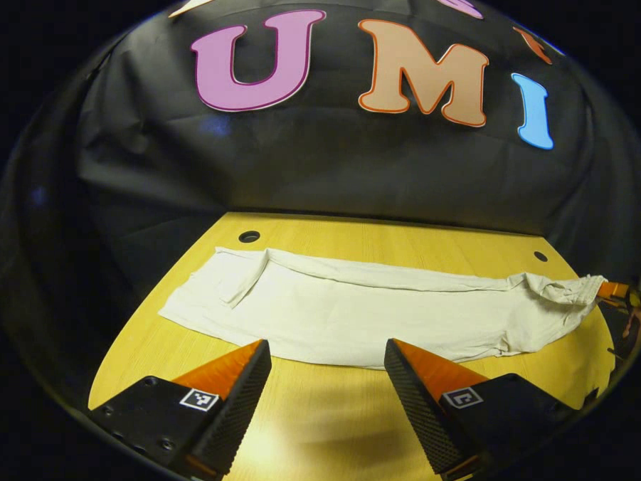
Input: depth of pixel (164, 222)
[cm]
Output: 59.3 cm
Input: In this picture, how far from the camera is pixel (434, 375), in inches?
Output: 3.4 in
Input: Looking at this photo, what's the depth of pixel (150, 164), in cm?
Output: 48.7 cm
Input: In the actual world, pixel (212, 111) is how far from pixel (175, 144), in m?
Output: 0.159 m
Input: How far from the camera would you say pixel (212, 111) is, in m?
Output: 0.402 m
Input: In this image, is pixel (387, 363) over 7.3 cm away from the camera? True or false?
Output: true
